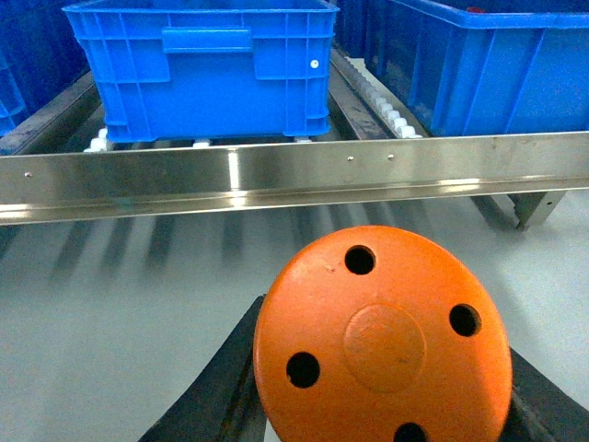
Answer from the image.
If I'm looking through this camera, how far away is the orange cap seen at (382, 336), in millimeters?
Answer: Roughly 65 millimeters from the viewpoint.
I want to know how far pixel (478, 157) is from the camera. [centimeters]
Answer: Roughly 48.6 centimeters.
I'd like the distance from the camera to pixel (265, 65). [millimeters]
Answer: Close to 471 millimeters.
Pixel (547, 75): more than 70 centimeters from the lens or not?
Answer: No
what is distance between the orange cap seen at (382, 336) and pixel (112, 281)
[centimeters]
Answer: Roughly 80.2 centimeters in a straight line.
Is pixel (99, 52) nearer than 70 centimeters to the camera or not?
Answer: Yes
